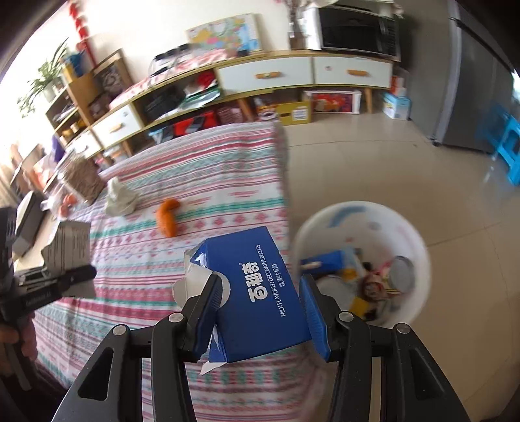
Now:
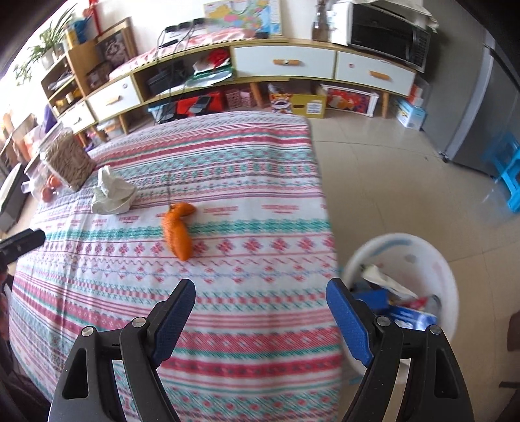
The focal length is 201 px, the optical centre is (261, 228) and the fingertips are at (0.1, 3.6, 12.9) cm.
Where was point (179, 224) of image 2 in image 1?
[168, 213]
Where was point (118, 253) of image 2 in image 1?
[124, 242]
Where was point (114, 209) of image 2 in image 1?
[122, 211]
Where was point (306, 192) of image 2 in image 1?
[265, 179]
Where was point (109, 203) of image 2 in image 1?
[117, 206]
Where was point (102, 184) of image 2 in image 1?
[112, 192]
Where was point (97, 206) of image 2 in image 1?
[108, 209]
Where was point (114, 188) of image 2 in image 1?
[121, 194]
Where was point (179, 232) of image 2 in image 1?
[167, 218]
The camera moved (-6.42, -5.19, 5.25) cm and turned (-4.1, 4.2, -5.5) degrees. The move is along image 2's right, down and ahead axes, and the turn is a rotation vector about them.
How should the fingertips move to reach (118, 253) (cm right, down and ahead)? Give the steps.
In image 1: (124, 242)
Lens distortion: too large to triangulate
Estimated depth ≈ 21.3 cm
Right of the camera ≈ -18.8 cm
Down from the camera ≈ 3.3 cm
From the fingertips = (right, down, depth) - fingertips = (-18.8, 3.3, 21.3) - (0.1, 3.6, 12.9) = (-18.9, -0.3, 8.4) cm
Is that point where the fingertips would close? no
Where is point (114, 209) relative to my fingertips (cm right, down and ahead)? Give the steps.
In image 1: (122, 211)
Lens distortion: too large to triangulate
Estimated depth ≈ 22.5 cm
Right of the camera ≈ -20.5 cm
Down from the camera ≈ -2.7 cm
From the fingertips = (right, down, depth) - fingertips = (-20.5, -2.7, 22.5) - (0.1, 3.6, 12.9) = (-20.6, -6.3, 9.6) cm
Is that point where the fingertips would close? no
